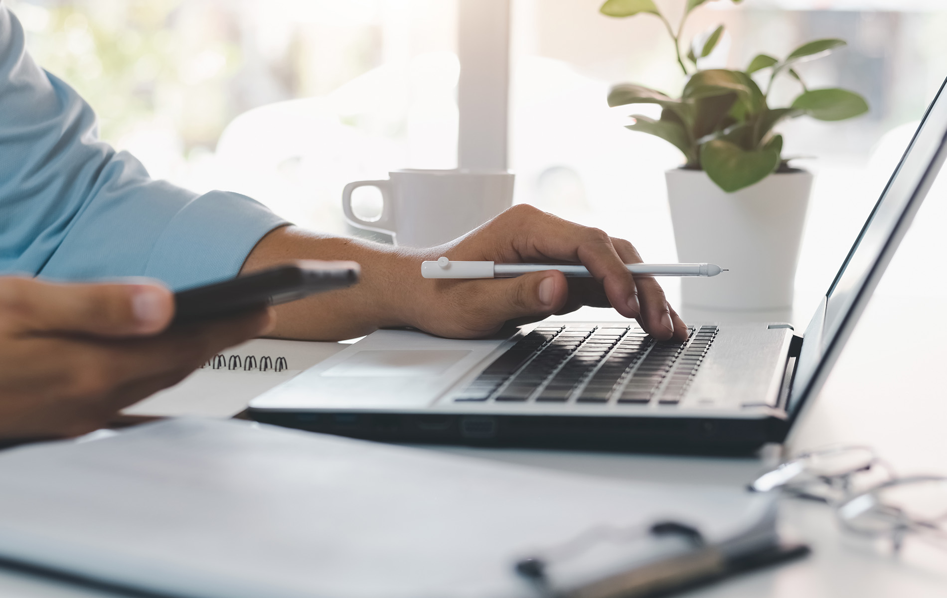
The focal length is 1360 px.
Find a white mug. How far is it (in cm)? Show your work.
Location: (433, 204)
Edge pixels: (346, 215), (512, 194)
Size in the image = √((512 − 346)² + (215 − 194)²) = 167 px
True size ≈ 11.3 cm
Distance = focal length × true size ÷ size in the image = 1360 × 11.3 ÷ 167 = 92.0 cm
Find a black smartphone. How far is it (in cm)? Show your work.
Location: (263, 289)
Edge pixels: (174, 308), (360, 269)
Size in the image = √((360 − 174)² + (308 − 269)²) = 190 px
True size ≈ 7.0 cm
Distance = focal length × true size ÷ size in the image = 1360 × 7.0 ÷ 190 = 50.1 cm
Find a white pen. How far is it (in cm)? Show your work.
Location: (565, 269)
Edge pixels: (420, 269), (721, 269)
Size in the image = 721 − 420 = 301 px
True size ≈ 15.9 cm
Distance = focal length × true size ÷ size in the image = 1360 × 15.9 ÷ 301 = 71.8 cm
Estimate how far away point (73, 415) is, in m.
0.538
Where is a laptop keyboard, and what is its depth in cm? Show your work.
Location: (592, 368)
Edge pixels: (454, 398), (704, 357)
Size in the image = √((704 − 454)² + (398 − 357)²) = 253 px
True size ≈ 11.7 cm
Distance = focal length × true size ÷ size in the image = 1360 × 11.7 ÷ 253 = 62.9 cm
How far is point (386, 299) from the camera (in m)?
0.765
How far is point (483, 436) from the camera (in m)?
0.564
